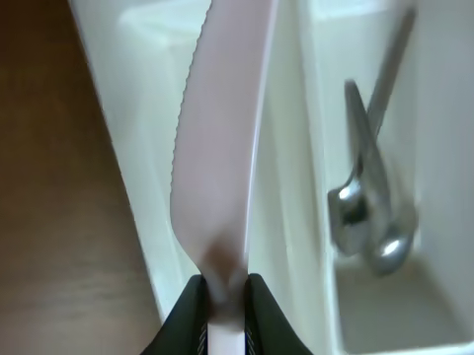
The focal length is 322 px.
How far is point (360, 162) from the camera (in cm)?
19.2
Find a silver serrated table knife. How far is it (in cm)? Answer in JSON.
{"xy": [213, 148], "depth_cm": 7.9}
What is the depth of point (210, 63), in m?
0.072
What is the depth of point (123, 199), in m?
0.211
